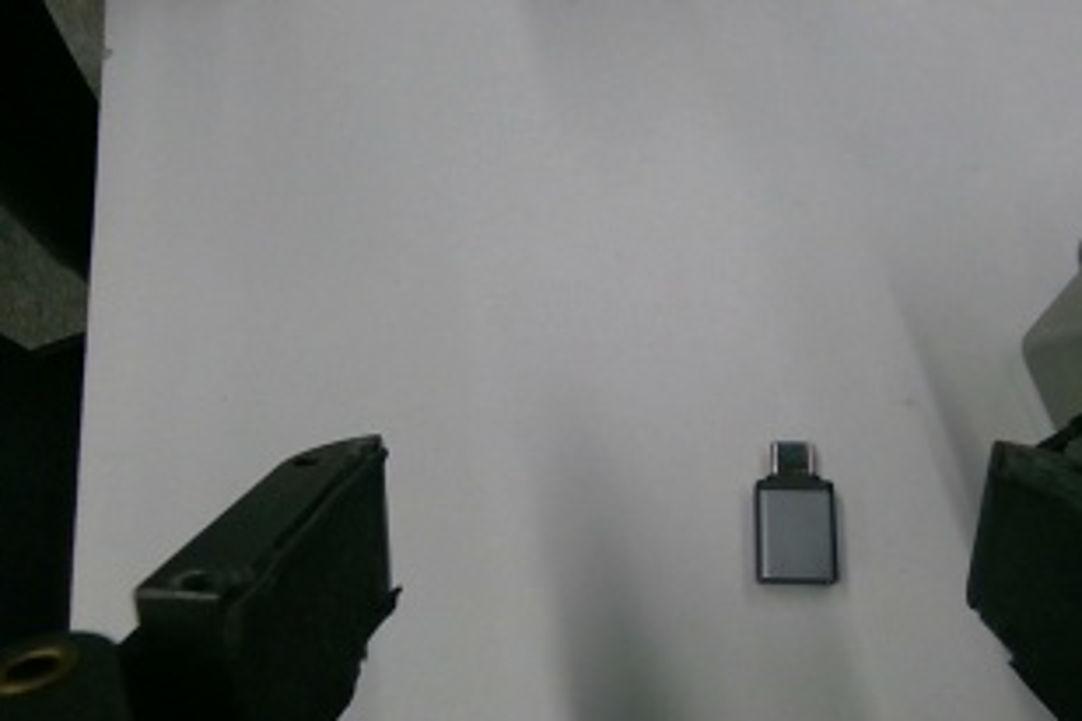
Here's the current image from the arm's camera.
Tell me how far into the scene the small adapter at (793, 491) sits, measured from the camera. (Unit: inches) ~5.5 inches
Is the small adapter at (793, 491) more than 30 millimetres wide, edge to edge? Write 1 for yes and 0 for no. 0
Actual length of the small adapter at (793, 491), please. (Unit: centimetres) ~2.7 centimetres
